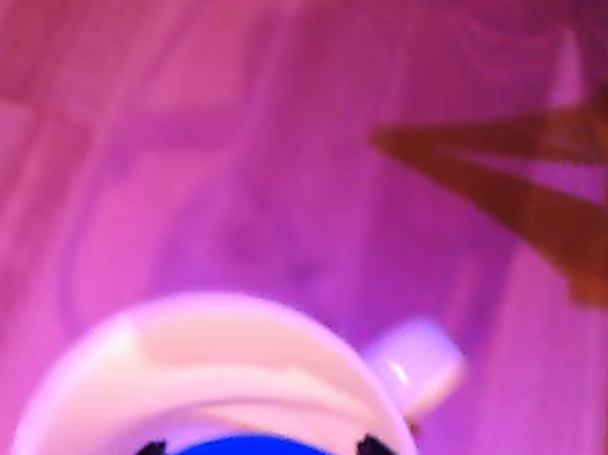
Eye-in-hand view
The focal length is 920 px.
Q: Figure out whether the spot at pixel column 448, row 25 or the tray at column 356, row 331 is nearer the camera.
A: I can't see the tray here.
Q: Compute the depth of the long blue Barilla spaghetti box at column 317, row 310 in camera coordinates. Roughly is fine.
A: I can't tell, because I don't see any long blue Barilla spaghetti box.
